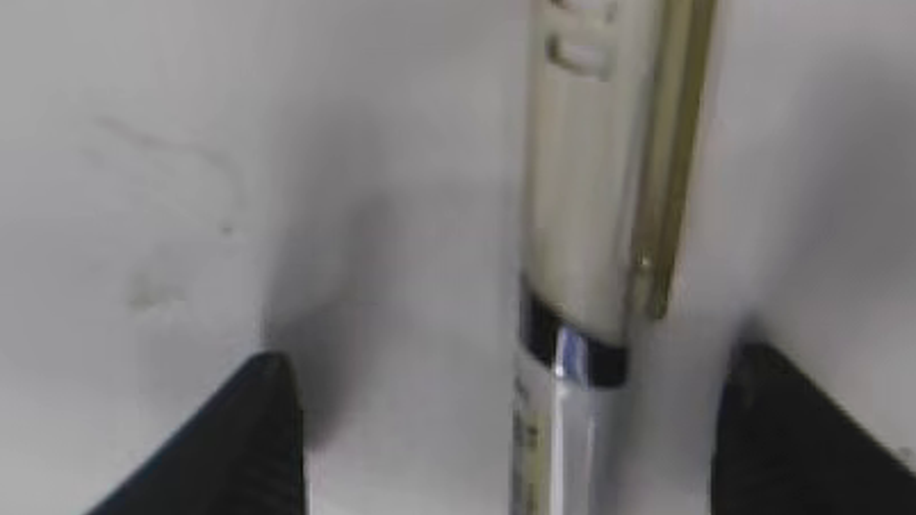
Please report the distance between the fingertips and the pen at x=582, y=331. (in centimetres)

2.2

